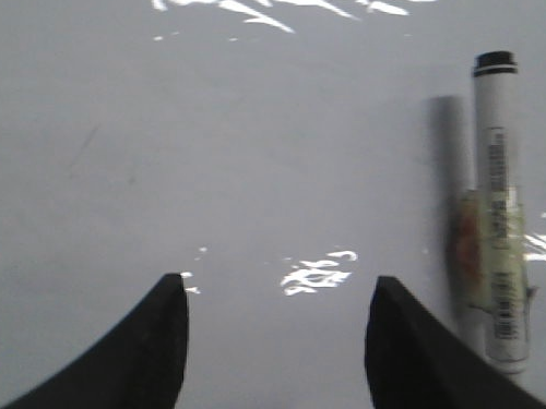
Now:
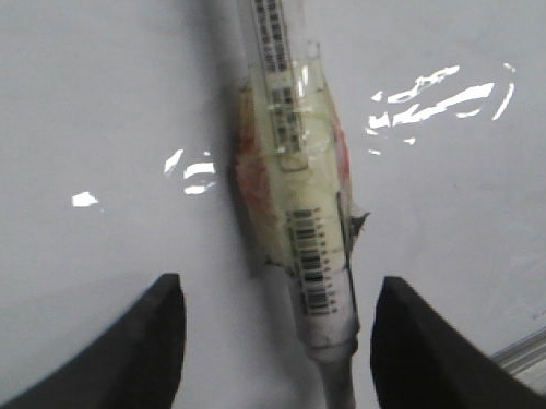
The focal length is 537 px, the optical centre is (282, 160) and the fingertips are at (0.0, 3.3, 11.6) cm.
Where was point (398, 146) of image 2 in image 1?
out of view
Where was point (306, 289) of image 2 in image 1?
[498, 321]
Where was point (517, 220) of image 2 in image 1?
out of view
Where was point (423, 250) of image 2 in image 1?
out of view
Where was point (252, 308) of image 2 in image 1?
[455, 334]
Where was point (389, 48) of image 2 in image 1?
out of view
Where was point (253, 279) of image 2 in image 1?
[455, 320]
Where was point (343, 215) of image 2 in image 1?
[525, 282]
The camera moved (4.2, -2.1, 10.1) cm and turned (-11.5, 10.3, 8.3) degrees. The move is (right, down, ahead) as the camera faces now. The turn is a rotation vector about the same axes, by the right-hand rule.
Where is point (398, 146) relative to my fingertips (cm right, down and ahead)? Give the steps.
In image 1: out of view, so can't triangulate
Estimated depth ≈ 15.7 cm
Right of the camera = (x - centre x) × depth / focal length = (398 - 282) × 15.7 / 537 = 3.4 cm
Down from the camera = (y - centre y) × depth / focal length = (146 - 160) × 15.7 / 537 = -0.4 cm
From the fingertips = (right, down, depth) - fingertips = (3.4, -0.4, 15.7) - (0.0, 3.3, 11.6) = (3.4, -3.7, 4.1) cm
Is that point where the fingertips would close? no
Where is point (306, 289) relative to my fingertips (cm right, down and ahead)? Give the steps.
In image 1: (498, 321)
Lens distortion: small
Without the rotation = (498, 321) rotated by (11.5, -10.3, -8.3) degrees = (399, 180)
Shift in y = 180 - 289 = -109 px
Pixels from centre = 180 - 160 = 20 px
Depth = (focal length × move down - pixels from centre × move ahead) / shift = (537 × (-2.1) - 20 × 10.1) / (-109) = (-1127.7 - 202) / (-109) = -1329.7 / (-109) = 12.2 cm
Right of the camera = (x - centre x) × depth / focal length = (306 - 282) × 12.2 / 537 = 0.5 cm
Down from the camera = (y - centre y) × depth / focal length = (289 - 160) × 12.2 / 537 = 2.9 cm
From the fingertips = (right, down, depth) - fingertips = (0.5, 2.9, 12.2) - (0.0, 3.3, 11.6) = (0.5, -0.4, 0.6) cm
Is that point where the fingertips would close? maybe
